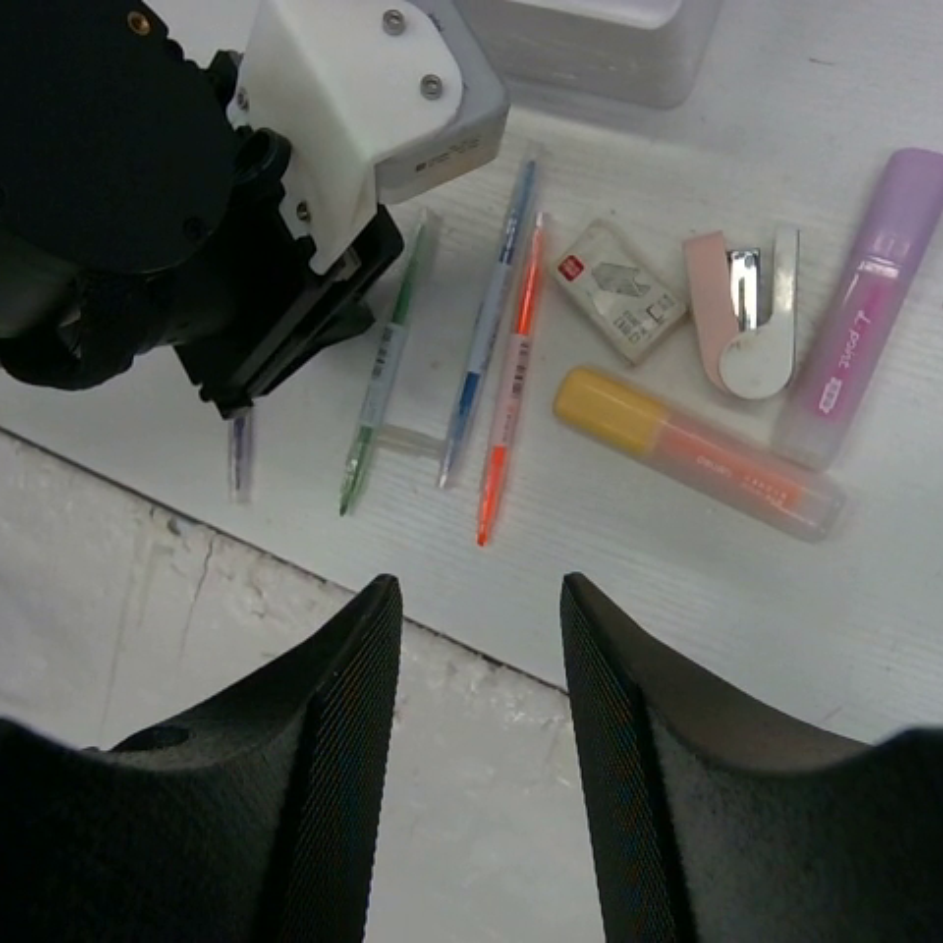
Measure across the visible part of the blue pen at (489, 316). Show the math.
Real span ~ 15.1 cm
Opposite edges: (440, 485), (539, 148)
Span in the image = sqrt((539 - 440)**2 + (485 - 148)**2) = 351 px
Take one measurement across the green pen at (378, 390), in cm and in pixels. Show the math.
Real span ~ 14.3 cm
Opposite edges: (341, 513), (432, 214)
Span in the image = sqrt((432 - 341)**2 + (513 - 214)**2) = 313 px
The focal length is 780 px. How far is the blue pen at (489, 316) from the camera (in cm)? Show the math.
Depth = focal length * real span / span in the image = 780 * 15.1 / 351 = 33.6 cm
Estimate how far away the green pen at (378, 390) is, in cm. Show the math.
Depth = focal length * real span / span in the image = 780 * 14.3 / 313 = 35.6 cm
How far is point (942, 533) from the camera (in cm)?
28.5
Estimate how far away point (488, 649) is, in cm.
34.6
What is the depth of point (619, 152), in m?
0.317
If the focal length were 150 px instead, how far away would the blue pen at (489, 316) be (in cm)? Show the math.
Depth = focal length * real span / span in the image = 150 * 15.1 / 351 = 6.5 cm
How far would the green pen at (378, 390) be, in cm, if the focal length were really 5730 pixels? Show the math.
Depth = focal length * real span / span in the image = 5730 * 14.3 / 313 = 261.8 cm
